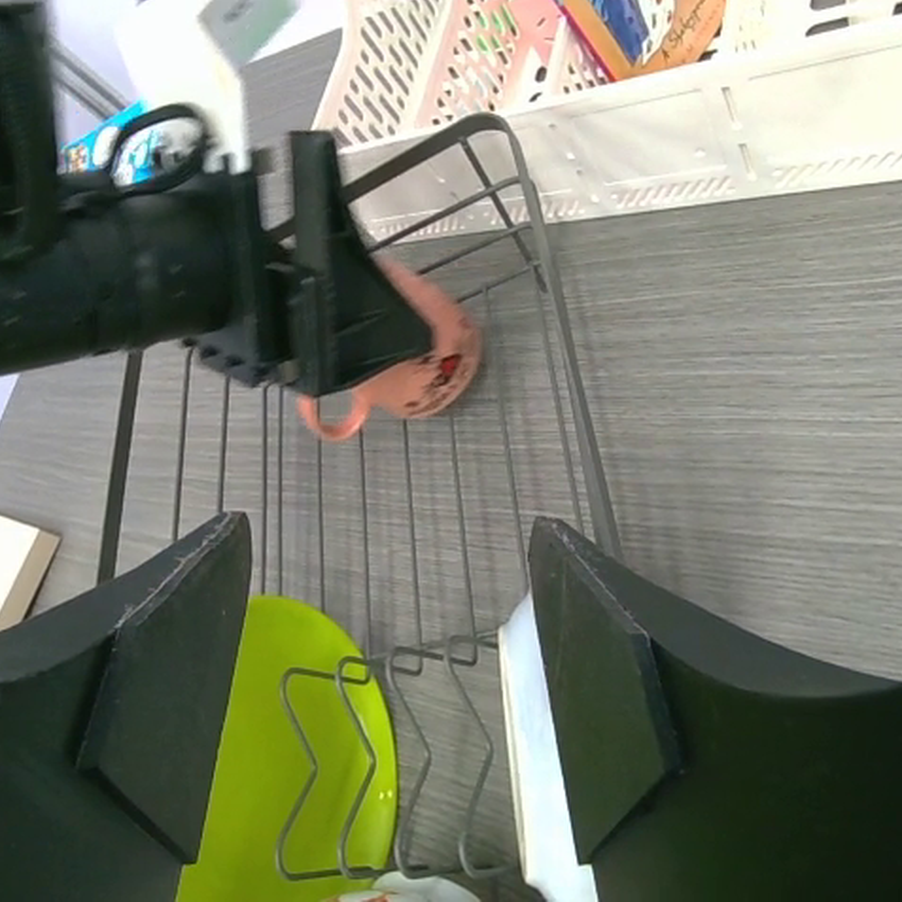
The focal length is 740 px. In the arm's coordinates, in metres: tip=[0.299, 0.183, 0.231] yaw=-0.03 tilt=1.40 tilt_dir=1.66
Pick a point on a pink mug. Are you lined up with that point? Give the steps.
Pink mug: at (411, 390)
Where the gripper would land if lowered straight down: (683, 693)
Offset right in the image ≈ -0.091 m
Offset up in the image ≈ 0.145 m
Image right, in the arm's axes = (cos(yaw), sin(yaw)) = (cos(-0.03), sin(-0.03)) = (1.000, -0.030)
Image up, in the arm's axes = (-sin(yaw), cos(yaw)) = (0.030, 1.000)
Move = offset right * image right + offset up * image up = -0.091 * (1.000, -0.030) + 0.145 * (0.030, 1.000) = (-0.087, 0.148) m
Goal = tip + move = (0.299, 0.183) + (-0.087, 0.148) = (0.212, 0.331) m
Distance to move = sqrt((-0.087)^2 + 0.148^2) = 0.172 m
Lined up (within 0.02 m)? 0.172 >= 0.02, so no
